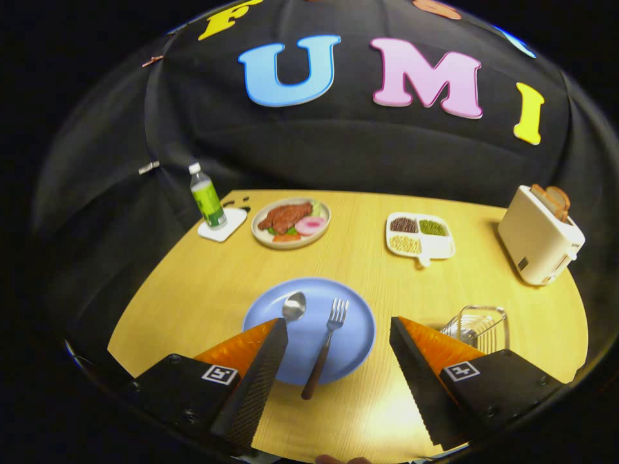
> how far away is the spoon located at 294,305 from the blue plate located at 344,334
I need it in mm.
Best guess: 98 mm.
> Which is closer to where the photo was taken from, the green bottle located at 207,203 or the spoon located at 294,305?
Looks like the spoon.
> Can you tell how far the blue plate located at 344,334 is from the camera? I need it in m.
It's roughly 0.269 m from the lens.
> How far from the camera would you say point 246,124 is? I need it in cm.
60.6 cm or so.
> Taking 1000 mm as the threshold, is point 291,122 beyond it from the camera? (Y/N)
N
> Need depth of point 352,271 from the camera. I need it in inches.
Maybe 15.0 in.
